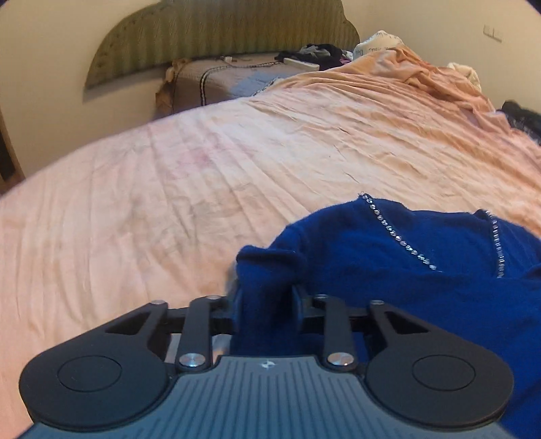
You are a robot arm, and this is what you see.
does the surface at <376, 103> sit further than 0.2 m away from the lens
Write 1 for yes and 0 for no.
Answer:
1
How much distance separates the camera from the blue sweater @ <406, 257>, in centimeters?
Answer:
About 17.4 cm.
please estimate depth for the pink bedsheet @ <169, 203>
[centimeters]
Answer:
About 21.0 cm.
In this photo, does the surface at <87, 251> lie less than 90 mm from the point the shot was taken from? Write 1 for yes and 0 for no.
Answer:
0
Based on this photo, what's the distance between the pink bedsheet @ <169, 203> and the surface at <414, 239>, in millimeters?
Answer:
About 214 mm.
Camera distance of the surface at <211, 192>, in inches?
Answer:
About 8.8 in.
